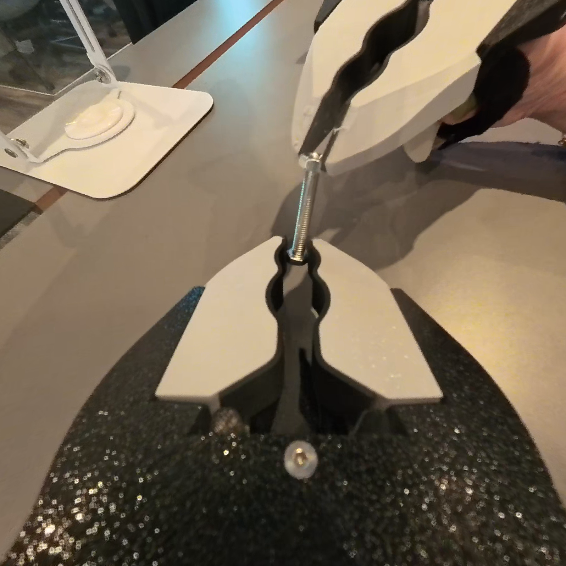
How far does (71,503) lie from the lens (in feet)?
0.17

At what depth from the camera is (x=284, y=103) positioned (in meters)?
0.28

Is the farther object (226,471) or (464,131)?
(464,131)

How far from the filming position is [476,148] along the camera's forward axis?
0.674 feet

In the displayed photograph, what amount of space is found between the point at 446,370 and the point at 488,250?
136mm

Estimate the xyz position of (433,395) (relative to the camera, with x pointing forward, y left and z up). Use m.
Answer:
(0.065, -0.034, -0.025)

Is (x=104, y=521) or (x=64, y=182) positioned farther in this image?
(x=64, y=182)

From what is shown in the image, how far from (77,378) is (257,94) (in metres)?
0.30

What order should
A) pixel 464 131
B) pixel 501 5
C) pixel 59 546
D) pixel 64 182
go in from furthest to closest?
pixel 64 182
pixel 464 131
pixel 501 5
pixel 59 546

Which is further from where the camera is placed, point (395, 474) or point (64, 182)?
point (64, 182)

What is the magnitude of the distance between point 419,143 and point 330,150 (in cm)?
5.3

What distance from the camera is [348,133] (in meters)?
0.09

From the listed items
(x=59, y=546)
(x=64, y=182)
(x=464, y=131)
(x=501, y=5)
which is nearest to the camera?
(x=59, y=546)

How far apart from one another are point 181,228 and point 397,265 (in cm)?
16.0

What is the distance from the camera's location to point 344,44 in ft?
0.33

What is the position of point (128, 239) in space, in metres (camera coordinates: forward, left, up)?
(0.227, 0.118, 0.035)

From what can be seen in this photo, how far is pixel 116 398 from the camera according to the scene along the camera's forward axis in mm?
67

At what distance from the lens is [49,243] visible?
241mm

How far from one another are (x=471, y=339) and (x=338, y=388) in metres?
0.11

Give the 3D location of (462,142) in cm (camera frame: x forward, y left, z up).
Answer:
(21.1, -14.4, 11.3)

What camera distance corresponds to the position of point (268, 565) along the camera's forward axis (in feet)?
0.14

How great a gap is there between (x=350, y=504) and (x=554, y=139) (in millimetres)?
284

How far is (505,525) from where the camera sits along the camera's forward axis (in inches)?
1.73
